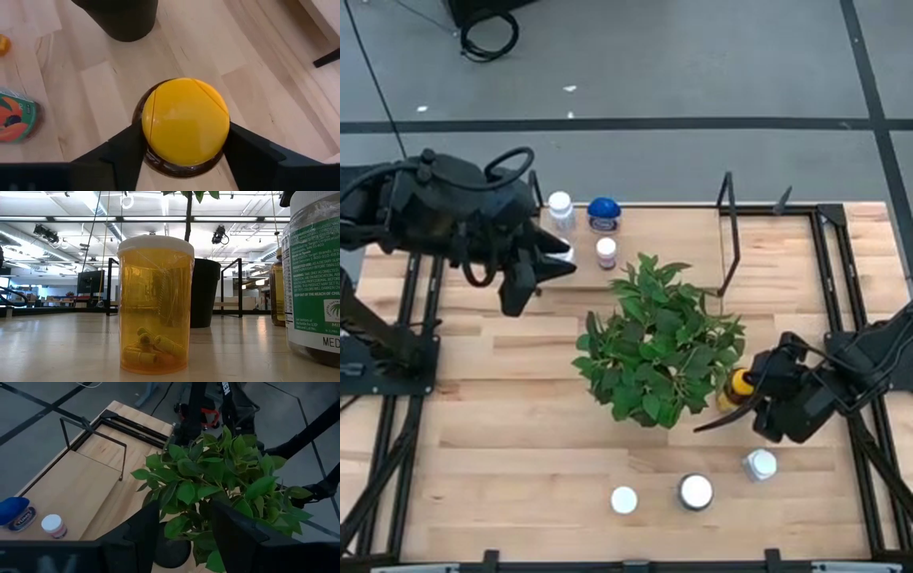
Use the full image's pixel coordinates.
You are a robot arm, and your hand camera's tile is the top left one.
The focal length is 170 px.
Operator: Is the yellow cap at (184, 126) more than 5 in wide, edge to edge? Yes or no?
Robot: No.
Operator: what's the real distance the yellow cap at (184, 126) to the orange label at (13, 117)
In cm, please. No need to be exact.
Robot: 20 cm.
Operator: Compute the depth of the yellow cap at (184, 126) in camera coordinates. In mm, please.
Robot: 90 mm.
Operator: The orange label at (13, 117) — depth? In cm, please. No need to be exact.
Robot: 18 cm.
